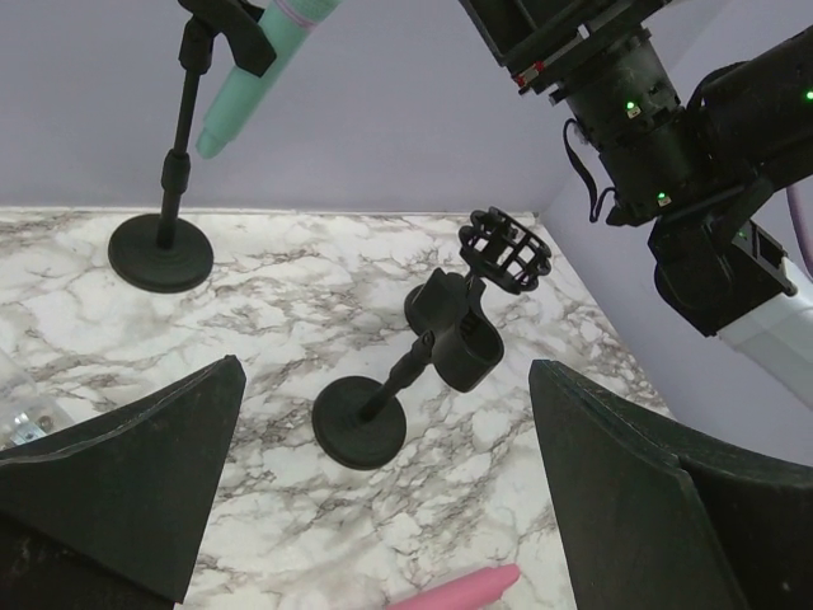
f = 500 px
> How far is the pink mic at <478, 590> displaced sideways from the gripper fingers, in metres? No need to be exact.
right 0.07 metres
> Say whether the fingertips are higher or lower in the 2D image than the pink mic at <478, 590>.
higher
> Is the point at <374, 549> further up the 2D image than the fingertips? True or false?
false
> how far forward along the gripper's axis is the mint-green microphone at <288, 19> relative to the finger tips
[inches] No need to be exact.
about 12 inches
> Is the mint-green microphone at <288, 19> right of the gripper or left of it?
left
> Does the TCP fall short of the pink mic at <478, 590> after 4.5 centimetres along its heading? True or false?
false
